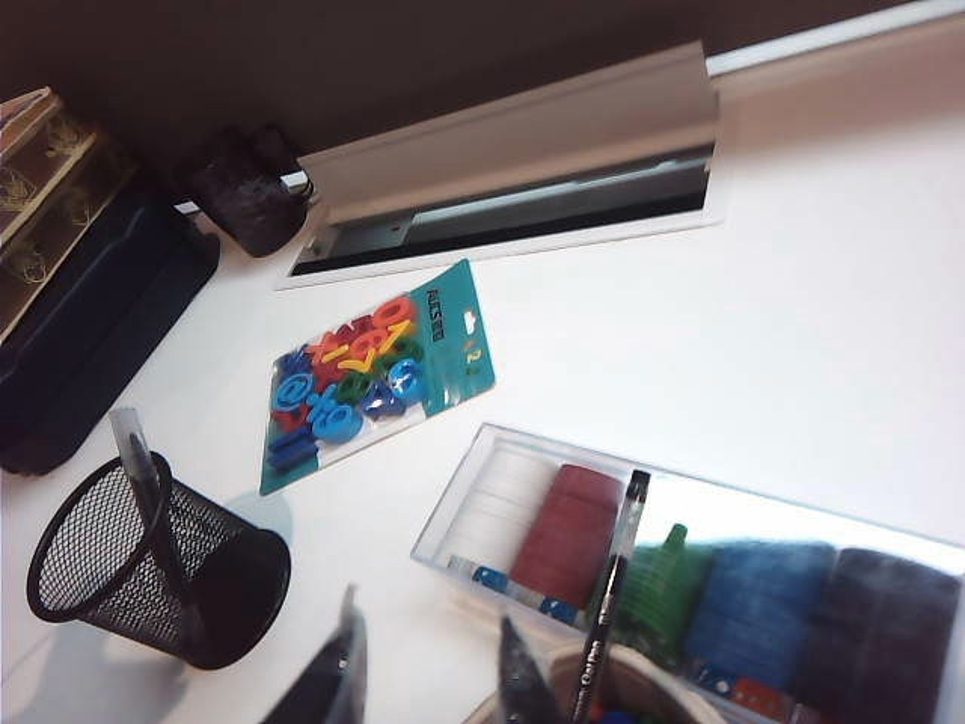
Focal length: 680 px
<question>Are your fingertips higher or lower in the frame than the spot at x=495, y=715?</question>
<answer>higher</answer>
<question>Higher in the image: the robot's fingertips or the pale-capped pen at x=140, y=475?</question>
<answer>the pale-capped pen at x=140, y=475</answer>
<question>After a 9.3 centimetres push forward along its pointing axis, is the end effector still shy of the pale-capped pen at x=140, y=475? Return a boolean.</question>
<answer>true</answer>
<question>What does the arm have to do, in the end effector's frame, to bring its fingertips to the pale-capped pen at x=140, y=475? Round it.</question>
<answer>17 centimetres left / 15 centimetres down / 20 centimetres forward</answer>
